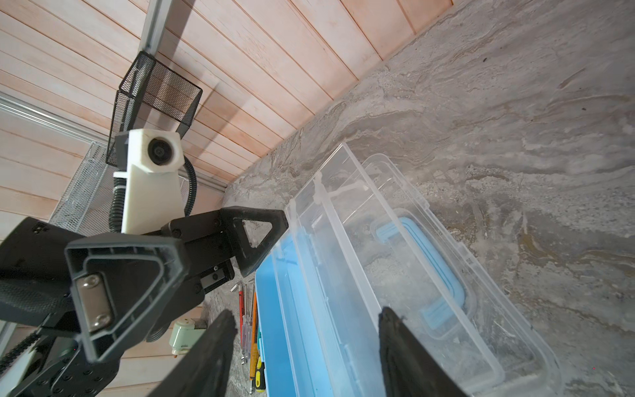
The camera depth at the surface at (297, 149) is 61 cm.
The surface at (297, 149) lies at a distance from the surface at (126, 190) of about 47 cm.
Along the camera's viewing axis, the surface at (371, 124) is 43 cm out.
The distance from the surface at (561, 169) to the surface at (371, 124) is 26 cm.
